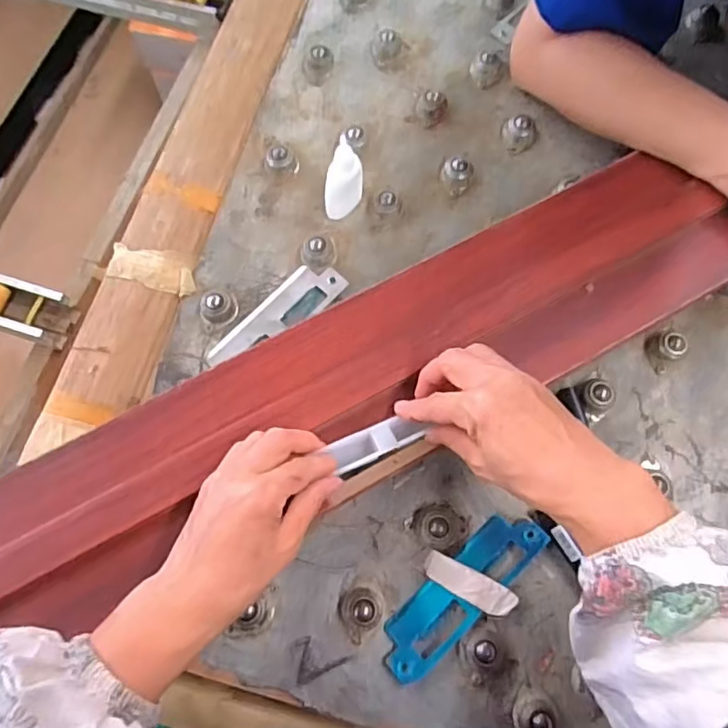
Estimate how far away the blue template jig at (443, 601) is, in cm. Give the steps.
Endpoints: (533, 521), (390, 674)
Real size ≈ 14.8 cm
Size in pixels = √((533 - 390)² + (674 - 521)²) = 209 px
Focal length ≈ 570 px
Depth = focal length × real size / size in pixels = 570 × 14.8 / 209 = 40.4 cm
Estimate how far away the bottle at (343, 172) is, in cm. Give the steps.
Endpoints: (343, 133), (343, 218)
Real size ≈ 7.1 cm
Size in pixels = 218 - 133 = 85 px
Depth = focal length × real size / size in pixels = 570 × 7.1 / 85 = 47.6 cm
